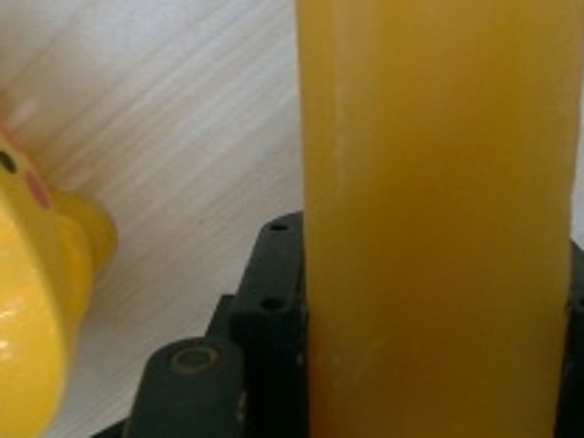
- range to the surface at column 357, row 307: 7.0 cm
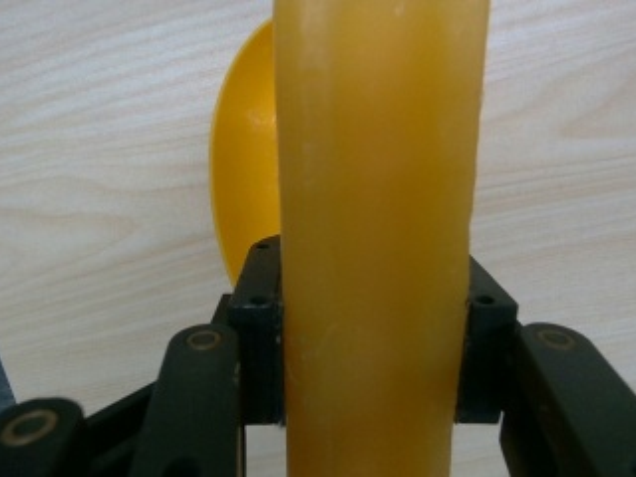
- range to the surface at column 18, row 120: 18.8 cm
